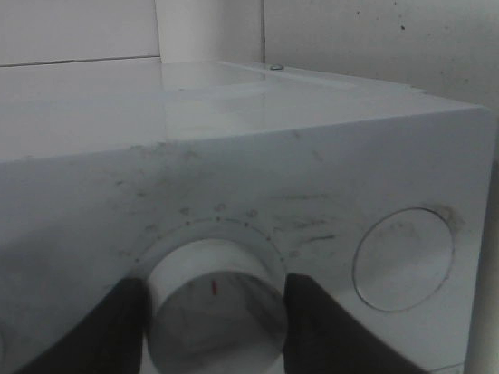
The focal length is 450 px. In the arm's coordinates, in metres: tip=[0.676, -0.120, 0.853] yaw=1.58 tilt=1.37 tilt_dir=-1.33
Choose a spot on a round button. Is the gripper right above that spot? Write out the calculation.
Round button: pixel (402, 259)
Going straight down, the gripper lands at: (209, 307)
Error right in the picture: about -0.009 m, after correcting for the viewing angle (in raw pixels, the point is right of the landing spot)
Error up in the picture: about -0.003 m
Picture right, in the arm's axes = (cos(yaw), sin(yaw)) = (cos(1.58), sin(1.58)) = (-0.009, 1.000)
Picture up, in the arm's axes = (-sin(yaw), cos(yaw)) = (-1.000, -0.009)
Move = error right * picture right + error up * picture up = -0.009 * (-0.009, 1.000) + (-0.003) * (-1.000, -0.009) = (0.003, -0.009) m
Target = tip + move = (0.676, -0.120) + (0.003, -0.009) = (0.679, -0.129) m
Length of the move = sqrt(0.003^2 + (-0.009)^2) = 0.009 m
Lined up (within 0.02 m)? 0.009 < 0.02, so yes
